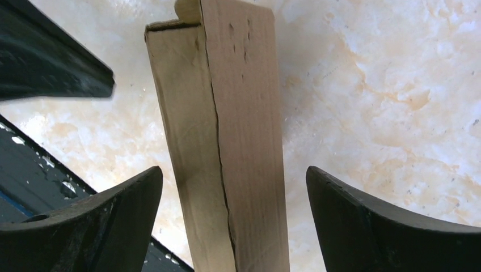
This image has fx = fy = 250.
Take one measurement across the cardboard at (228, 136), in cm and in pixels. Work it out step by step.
Actual size ≈ 6.1 cm
Opposite edges: (167, 141), (281, 132)
Size in the image = √((281 − 167)² + (141 − 132)²) = 114 px
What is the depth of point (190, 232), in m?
0.146
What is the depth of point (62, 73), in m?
0.096
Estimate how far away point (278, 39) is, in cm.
20.1
